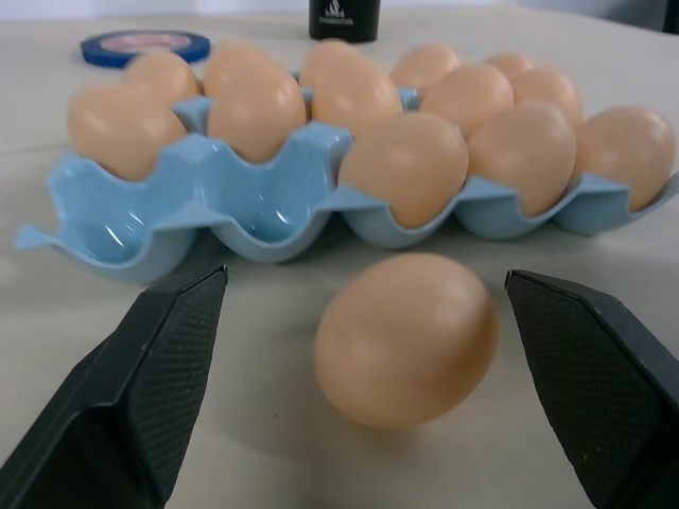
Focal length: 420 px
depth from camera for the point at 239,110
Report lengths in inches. 6.4 in
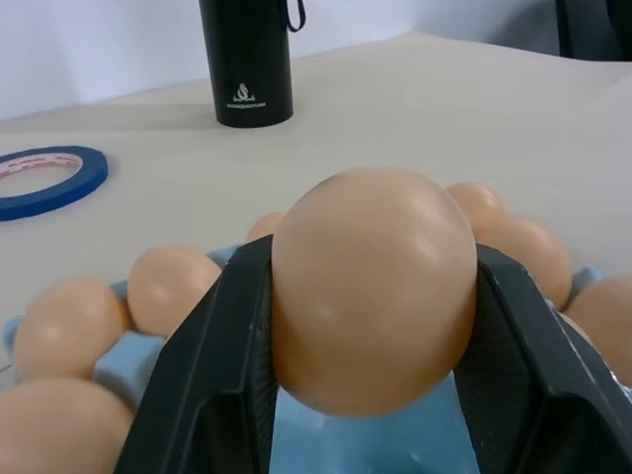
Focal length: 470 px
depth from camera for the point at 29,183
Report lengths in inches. 14.4 in
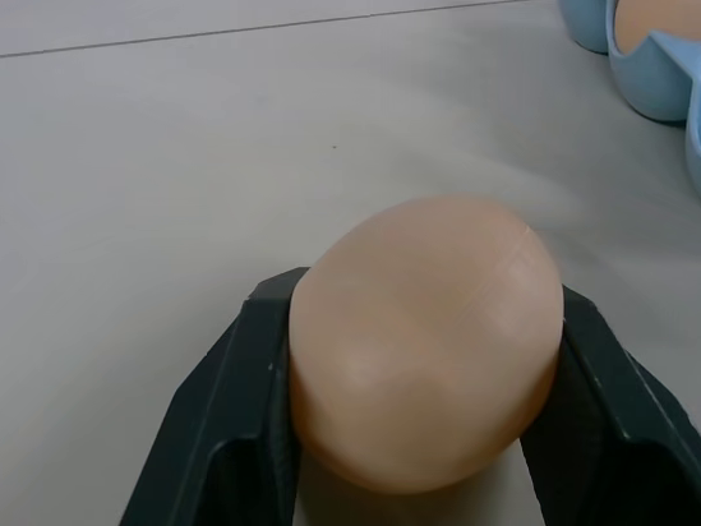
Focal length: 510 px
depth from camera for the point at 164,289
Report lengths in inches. 4.0 in
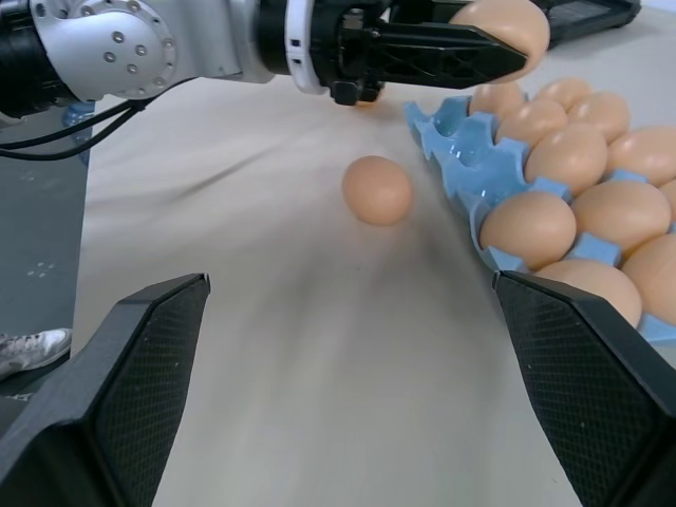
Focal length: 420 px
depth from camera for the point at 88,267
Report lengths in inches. 10.4 in
